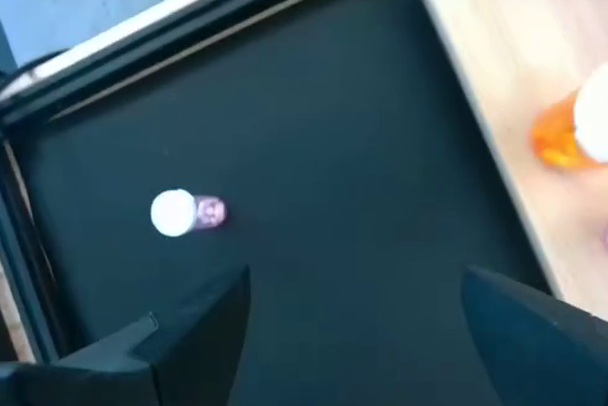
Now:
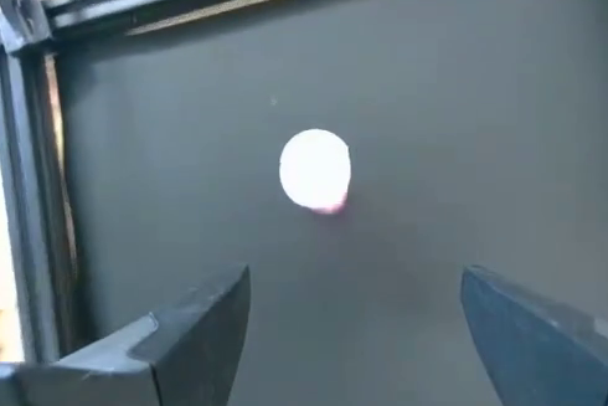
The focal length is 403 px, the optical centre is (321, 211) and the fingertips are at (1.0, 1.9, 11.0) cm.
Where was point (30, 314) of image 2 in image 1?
[31, 327]
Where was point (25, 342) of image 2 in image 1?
[33, 345]
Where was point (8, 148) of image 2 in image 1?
out of view
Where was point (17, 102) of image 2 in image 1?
out of view
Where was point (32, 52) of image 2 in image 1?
out of view
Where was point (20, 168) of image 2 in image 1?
[2, 228]
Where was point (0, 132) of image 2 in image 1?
out of view
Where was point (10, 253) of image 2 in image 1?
[9, 287]
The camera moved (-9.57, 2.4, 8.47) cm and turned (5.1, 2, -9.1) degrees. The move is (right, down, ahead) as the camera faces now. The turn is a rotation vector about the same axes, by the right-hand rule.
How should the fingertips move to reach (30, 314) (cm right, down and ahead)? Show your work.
In image 1: (31, 327)
Lens distortion: small
With the camera's turn undone = (31, 327) rotated by (-5.1, -2, 9.1) degrees = (-17, 319)
Disparity in x = -17 − 30 = -47 px
Pixels from centre = -17 − 321 = -338 px
Depth = (focal length × move right − pixels from centre × move ahead) ÷ disparity = (403 × (-9.57) − (-338) × 8.47) ÷ (-47) = (-3856.71 − (-2862.86)) ÷ (-47) = -993.85 ÷ (-47) = 21.1 cm
Right of the camera ≈ -15.5 cm
Down from the camera ≈ 5.4 cm
Offset = (right, down, depth) − fingertips = (-15.5, 5.4, 21.1) − (1.0, 1.9, 11.0) = (-16.5, 3.5, 10.1) cm
Is that point where the fingertips would close? no
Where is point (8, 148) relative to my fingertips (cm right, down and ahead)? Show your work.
In image 1: out of view, so can't triangulate
Depth ≈ 21.7 cm
Right of the camera ≈ -17.1 cm
Down from the camera ≈ -3.5 cm
Offset = (right, down, depth) − fingertips = (-17.1, -3.5, 21.7) − (1.0, 1.9, 11.0) = (-18.1, -5.4, 10.7) cm
Is that point where the fingertips would close? no
